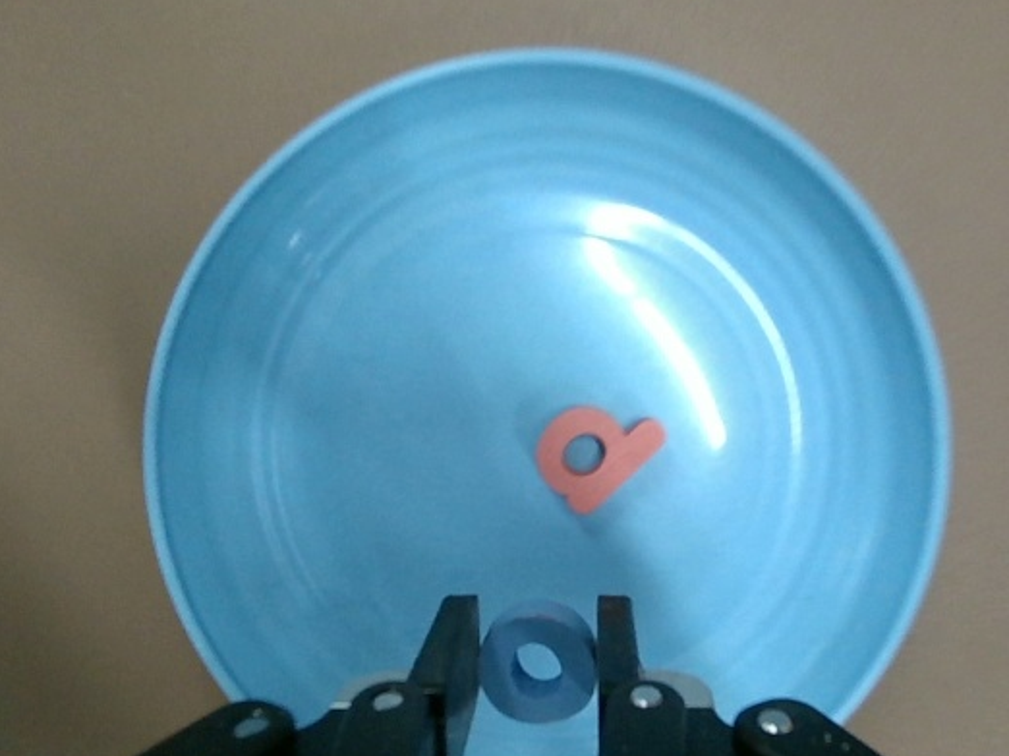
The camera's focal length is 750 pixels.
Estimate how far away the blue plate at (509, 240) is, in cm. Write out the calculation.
Real span ≈ 19.3 cm
Opposite edges: (151, 386), (942, 383)
Span in pixels = √((942 − 151)² + (386 − 383)²) = 791 px
Depth = focal length × real span ÷ span in pixels = 750 × 19.3 ÷ 791 = 18.3 cm
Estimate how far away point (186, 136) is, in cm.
20.7
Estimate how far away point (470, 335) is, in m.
0.203
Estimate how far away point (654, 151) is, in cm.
19.6
